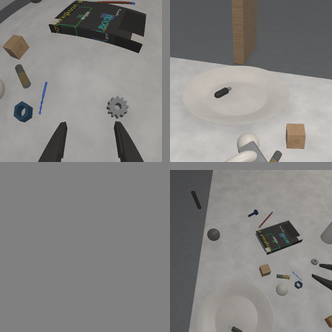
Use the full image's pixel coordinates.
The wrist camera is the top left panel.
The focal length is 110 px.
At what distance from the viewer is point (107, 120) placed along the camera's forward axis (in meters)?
0.138

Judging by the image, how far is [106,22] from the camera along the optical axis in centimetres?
19.7

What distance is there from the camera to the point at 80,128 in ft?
0.449

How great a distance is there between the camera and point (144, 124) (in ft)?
0.420

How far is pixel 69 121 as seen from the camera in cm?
14.2

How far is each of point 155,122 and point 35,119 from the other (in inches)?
6.80

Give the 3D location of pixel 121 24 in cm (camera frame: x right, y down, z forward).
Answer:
(7.4, -11.0, 19.1)

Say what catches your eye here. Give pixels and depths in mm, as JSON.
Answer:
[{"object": "gear", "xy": [120, 104], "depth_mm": 137}, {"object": "battery", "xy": [23, 76], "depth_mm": 171}, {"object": "nut", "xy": [19, 110], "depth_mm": 152}]

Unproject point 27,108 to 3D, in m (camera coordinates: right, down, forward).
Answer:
(-0.075, 0.036, 0.144)

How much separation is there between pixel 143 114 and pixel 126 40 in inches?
4.77

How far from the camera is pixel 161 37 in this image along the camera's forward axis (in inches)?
7.99

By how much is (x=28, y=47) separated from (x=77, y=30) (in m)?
0.106

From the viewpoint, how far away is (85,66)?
7.10 inches

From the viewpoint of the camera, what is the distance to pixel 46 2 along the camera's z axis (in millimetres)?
342

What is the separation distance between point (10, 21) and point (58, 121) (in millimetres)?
395
